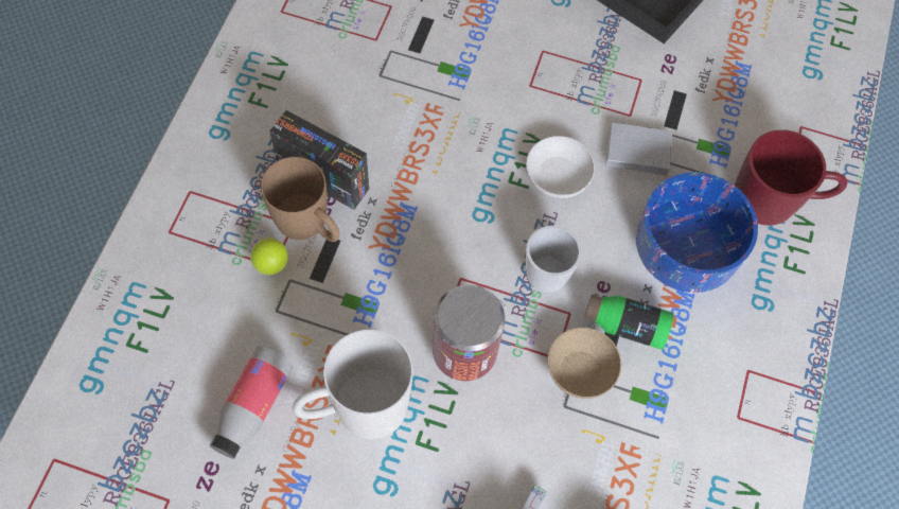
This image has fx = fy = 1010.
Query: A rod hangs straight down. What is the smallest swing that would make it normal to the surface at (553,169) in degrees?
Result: 0 degrees
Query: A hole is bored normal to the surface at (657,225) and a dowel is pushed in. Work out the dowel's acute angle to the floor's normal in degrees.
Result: 0 degrees
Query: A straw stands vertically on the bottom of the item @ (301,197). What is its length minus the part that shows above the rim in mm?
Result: 77 mm
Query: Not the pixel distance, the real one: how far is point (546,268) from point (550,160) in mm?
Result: 148 mm
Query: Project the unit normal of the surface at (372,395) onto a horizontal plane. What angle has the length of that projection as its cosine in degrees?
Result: 90 degrees
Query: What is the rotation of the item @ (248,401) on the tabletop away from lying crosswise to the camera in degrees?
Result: 66 degrees
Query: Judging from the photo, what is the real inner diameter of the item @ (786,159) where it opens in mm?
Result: 82 mm
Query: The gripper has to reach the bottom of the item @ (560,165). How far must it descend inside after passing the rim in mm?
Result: 21 mm
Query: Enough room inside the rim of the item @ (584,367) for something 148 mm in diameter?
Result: No
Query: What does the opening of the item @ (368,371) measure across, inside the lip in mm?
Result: 86 mm
